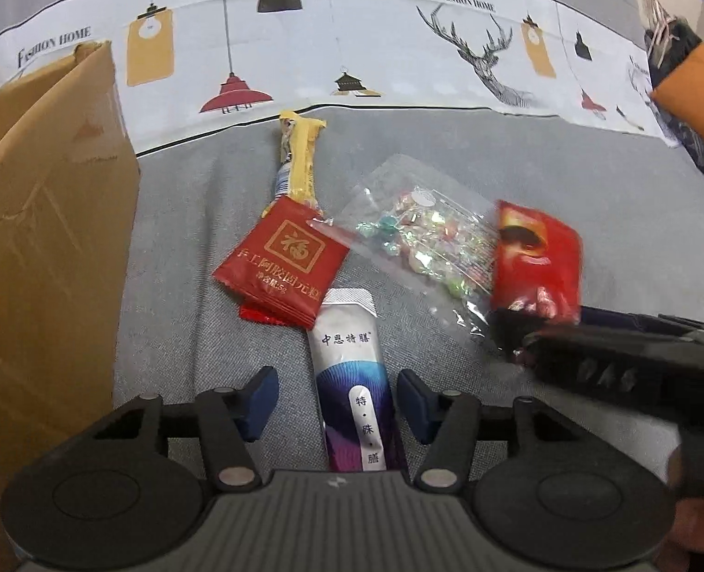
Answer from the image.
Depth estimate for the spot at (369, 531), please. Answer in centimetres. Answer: ~5 centimetres
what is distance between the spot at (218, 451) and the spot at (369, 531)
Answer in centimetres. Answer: ~4 centimetres
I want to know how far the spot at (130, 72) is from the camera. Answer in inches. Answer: ~11 inches
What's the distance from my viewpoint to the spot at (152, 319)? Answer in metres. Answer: ~0.17 metres
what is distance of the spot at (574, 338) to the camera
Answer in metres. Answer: ~0.11 metres
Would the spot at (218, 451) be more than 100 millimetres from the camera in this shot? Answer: nope
